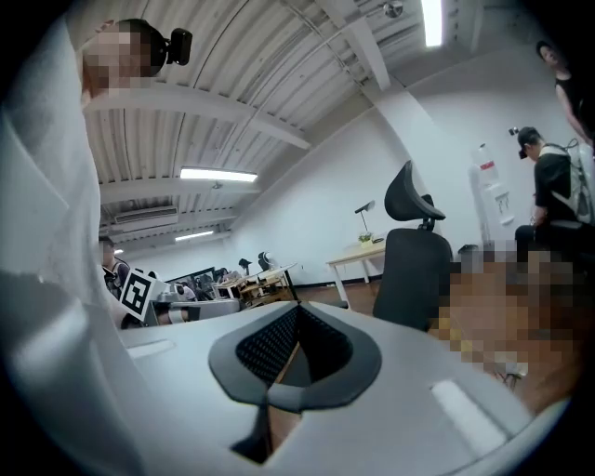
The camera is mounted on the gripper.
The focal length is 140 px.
In camera coordinates, the spot at pixel (310, 138) has a depth of 2.27 m.
The distance between the lens and the spot at pixel (173, 201) is 2.55 m.
Between the spot at pixel (194, 160) and the spot at pixel (244, 195), the one closer to the camera is the spot at pixel (194, 160).
